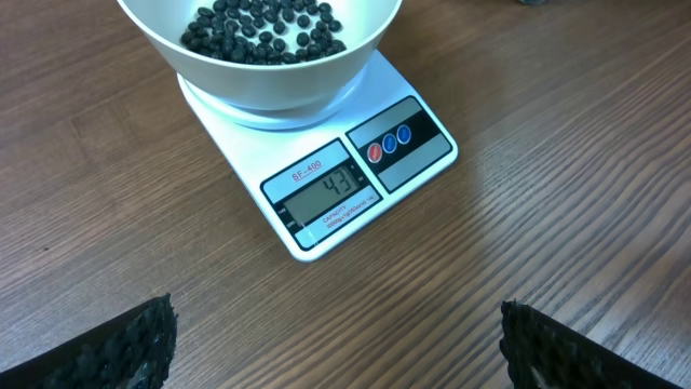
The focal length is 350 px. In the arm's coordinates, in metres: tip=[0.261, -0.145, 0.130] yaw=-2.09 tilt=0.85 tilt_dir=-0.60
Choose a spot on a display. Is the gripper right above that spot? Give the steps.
Display: pixel (332, 188)
Where the gripper would land: (323, 331)
Gap right in the image ≈ 0.002 m
Gap up in the image ≈ 0.092 m
Image right, in the arm's axes = (cos(yaw), sin(yaw)) = (cos(-2.09), sin(-2.09)) = (-0.496, -0.868)
Image up, in the arm's axes = (-sin(yaw), cos(yaw)) = (0.868, -0.496)
Move = gap right × image right + gap up × image up = 0.002 × (-0.496, -0.868) + 0.092 × (0.868, -0.496) = (0.079, -0.047) m
New position = tip + move = (0.261, -0.145) + (0.079, -0.047) = (0.340, -0.192) m
Length of the move = √(0.079² + (-0.047)²) = 0.092 m
Lined up (within 0.02 m)? 0.092 ≥ 0.02, so no
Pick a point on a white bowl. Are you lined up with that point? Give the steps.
White bowl: pixel (279, 86)
Where the gripper would land: (323, 331)
Gap right in the image ≈ -0.030 m
Gap up in the image ≈ 0.120 m
Image right, in the arm's axes = (cos(yaw), sin(yaw)) = (cos(-2.09), sin(-2.09)) = (-0.496, -0.868)
Image up, in the arm's axes = (-sin(yaw), cos(yaw)) = (0.868, -0.496)
Move = gap right × image right + gap up × image up = -0.030 × (-0.496, -0.868) + 0.120 × (0.868, -0.496) = (0.119, -0.033) m
New position = tip + move = (0.261, -0.145) + (0.119, -0.033) = (0.380, -0.178) m
Length of the move = √(0.119² + (-0.033)²) = 0.123 m
Lined up (within 0.02 m)? 0.123 ≥ 0.02, so no
